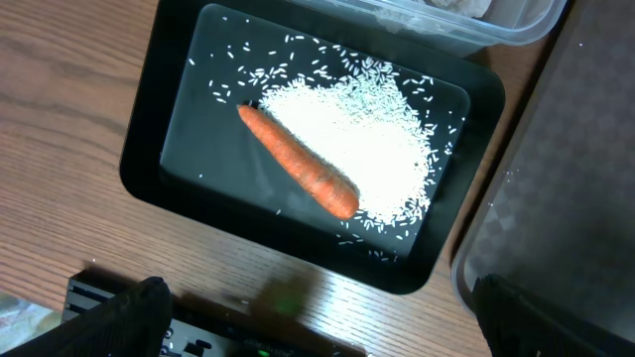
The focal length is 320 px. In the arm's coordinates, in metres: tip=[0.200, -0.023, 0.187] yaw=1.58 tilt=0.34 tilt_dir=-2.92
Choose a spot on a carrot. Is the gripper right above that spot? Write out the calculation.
Carrot: pixel (318, 179)
Going straight down, the gripper lands at: (334, 194)
Gap right in the picture ≈ -0.013 m
Gap up in the picture ≈ 0.011 m
Picture right, in the arm's axes = (cos(yaw), sin(yaw)) = (cos(1.58), sin(1.58)) = (-0.009, 1.000)
Picture up, in the arm's axes = (-sin(yaw), cos(yaw)) = (-1.000, -0.009)
Move = gap right × picture right + gap up × picture up = -0.013 × (-0.009, 1.000) + 0.011 × (-1.000, -0.009) = (-0.011, -0.013) m
New position = tip + move = (0.200, -0.023) + (-0.011, -0.013) = (0.189, -0.036) m
Distance to move = √((-0.011)² + (-0.013)²) = 0.017 m
Lined up (within 0.02 m)? 0.017 < 0.02, so yes
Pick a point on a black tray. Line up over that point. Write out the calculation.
Black tray: pixel (199, 175)
Going straight down, the gripper lands at: (334, 194)
Gap right in the picture ≈ -0.127 m
Gap up in the picture ≈ 0.010 m
Picture right, in the arm's axes = (cos(yaw), sin(yaw)) = (cos(1.58), sin(1.58)) = (-0.009, 1.000)
Picture up, in the arm's axes = (-sin(yaw), cos(yaw)) = (-1.000, -0.009)
Move = gap right × picture right + gap up × picture up = -0.127 × (-0.009, 1.000) + 0.010 × (-1.000, -0.009) = (-0.009, -0.127) m
New position = tip + move = (0.200, -0.023) + (-0.009, -0.127) = (0.191, -0.150) m
Distance to move = √((-0.009)² + (-0.127)²) = 0.127 m
Already lined up (within 0.02 m)? 0.127 ≥ 0.02, so no
